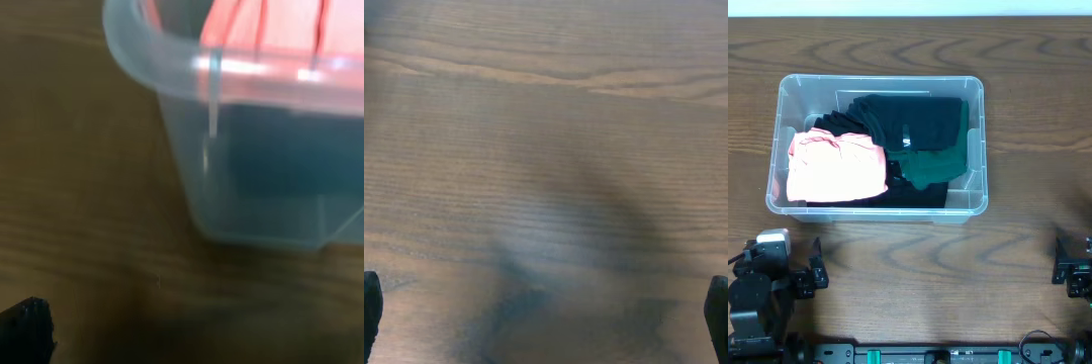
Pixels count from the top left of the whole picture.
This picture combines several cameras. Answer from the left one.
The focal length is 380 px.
The actual distance between the container at (276, 180) and the point at (340, 204) is close to 3.5 cm.
The actual distance between the point at (19, 292) and the point at (117, 44) is close to 15.0 cm.
The actual distance between the point at (320, 246) and the point at (173, 288) is close to 8.2 cm.
The actual distance between the point at (105, 288) and the point at (47, 51) is close to 19.0 cm.
